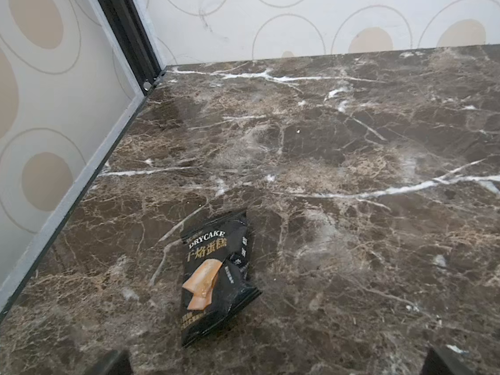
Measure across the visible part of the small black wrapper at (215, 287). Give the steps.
Actual size ≈ 6.8 cm
Endpoints: (203, 223), (222, 323)
Size in pixels = √((222 - 203)² + (323 - 223)²) = 102 px
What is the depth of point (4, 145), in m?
0.272
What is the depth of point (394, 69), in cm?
33.3
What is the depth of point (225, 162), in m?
0.273
